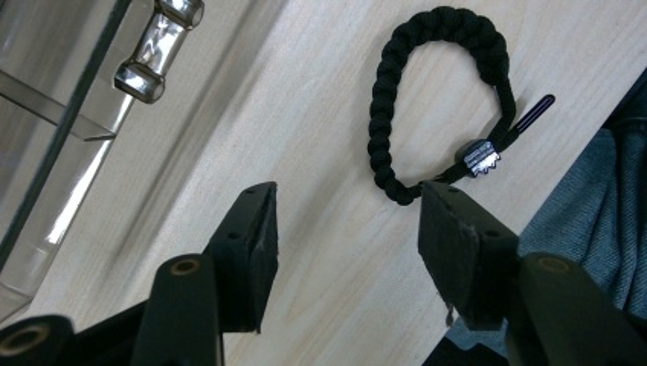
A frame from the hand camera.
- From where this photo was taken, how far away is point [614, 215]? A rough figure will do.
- 0.19 m
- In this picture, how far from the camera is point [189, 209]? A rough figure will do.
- 0.15 m
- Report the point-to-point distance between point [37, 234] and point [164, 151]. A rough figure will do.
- 0.07 m
